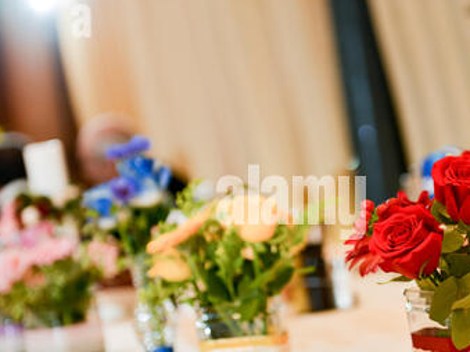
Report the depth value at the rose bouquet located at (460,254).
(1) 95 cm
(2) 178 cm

(1) 95 cm

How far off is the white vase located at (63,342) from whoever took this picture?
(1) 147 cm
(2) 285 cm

(1) 147 cm

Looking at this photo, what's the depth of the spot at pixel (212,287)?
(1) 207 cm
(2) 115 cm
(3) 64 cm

(2) 115 cm

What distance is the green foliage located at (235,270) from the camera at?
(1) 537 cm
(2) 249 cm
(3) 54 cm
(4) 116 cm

(4) 116 cm

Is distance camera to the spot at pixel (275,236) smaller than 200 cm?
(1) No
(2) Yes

(2) Yes

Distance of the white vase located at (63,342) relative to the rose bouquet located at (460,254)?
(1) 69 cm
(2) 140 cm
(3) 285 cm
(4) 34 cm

(1) 69 cm

